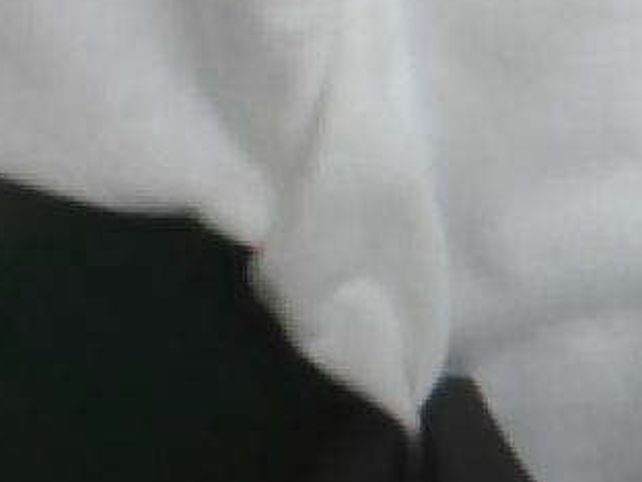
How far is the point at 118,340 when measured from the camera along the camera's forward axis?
0.122 metres

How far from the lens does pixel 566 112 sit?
0.363 feet

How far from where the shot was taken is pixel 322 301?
11.5 centimetres

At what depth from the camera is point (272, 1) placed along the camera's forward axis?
0.106m

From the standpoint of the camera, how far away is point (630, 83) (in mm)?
110

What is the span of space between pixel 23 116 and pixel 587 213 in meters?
0.063

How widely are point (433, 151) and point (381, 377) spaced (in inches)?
1.03

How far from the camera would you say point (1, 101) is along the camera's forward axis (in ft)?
0.366

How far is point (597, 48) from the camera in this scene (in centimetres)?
10.9

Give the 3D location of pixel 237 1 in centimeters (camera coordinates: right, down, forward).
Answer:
(-0.9, -2.5, 10.7)

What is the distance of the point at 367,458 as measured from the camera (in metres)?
0.096

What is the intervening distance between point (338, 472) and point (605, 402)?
43 millimetres

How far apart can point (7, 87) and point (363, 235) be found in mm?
41

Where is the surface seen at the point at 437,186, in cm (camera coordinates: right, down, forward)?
(1.3, -0.6, 11.3)

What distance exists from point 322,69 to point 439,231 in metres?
0.023

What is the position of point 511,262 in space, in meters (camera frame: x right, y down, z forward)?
(0.022, 0.002, 0.115)

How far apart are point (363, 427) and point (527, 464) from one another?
0.103ft

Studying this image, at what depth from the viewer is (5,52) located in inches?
4.35
